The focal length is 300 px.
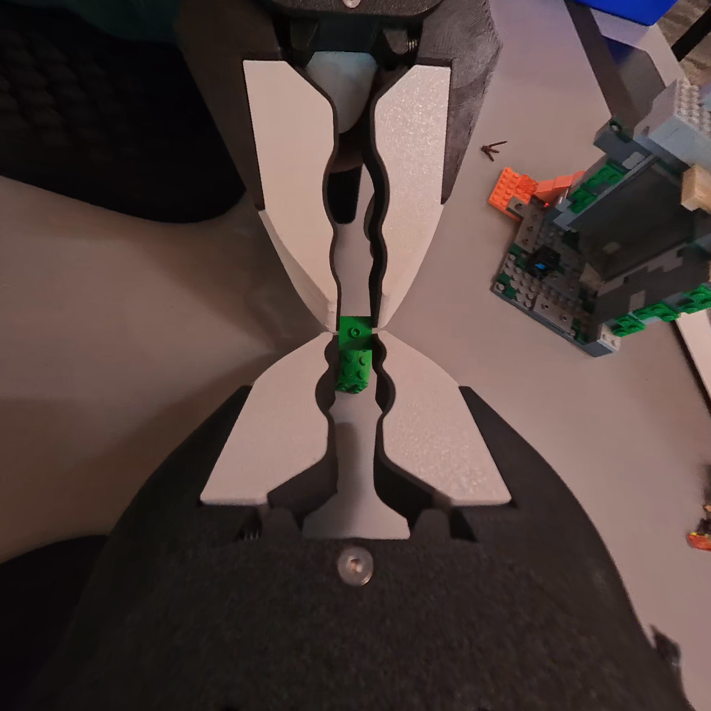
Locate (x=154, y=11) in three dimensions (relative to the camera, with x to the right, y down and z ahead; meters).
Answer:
(-0.109, -0.186, 0.161)

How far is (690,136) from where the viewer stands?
0.169m

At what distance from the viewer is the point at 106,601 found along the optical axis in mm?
49

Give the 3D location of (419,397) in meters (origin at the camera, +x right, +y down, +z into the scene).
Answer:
(0.019, 0.013, 0.090)

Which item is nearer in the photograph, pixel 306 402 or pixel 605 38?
pixel 306 402

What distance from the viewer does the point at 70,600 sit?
107 mm

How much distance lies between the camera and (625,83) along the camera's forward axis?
384 millimetres

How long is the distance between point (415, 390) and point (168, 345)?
135mm

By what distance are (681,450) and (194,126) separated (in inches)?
15.72

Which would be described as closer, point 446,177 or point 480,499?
point 480,499

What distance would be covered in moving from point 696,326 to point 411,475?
350 millimetres

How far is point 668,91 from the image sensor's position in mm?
184

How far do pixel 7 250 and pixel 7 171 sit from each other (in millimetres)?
46

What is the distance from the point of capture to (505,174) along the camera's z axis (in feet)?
0.857

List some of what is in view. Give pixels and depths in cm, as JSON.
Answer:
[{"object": "plate", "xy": [354, 330], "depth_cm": 14.0}]

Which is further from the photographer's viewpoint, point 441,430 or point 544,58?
point 544,58

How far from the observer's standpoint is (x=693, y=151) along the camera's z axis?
173mm

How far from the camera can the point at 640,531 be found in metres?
0.192
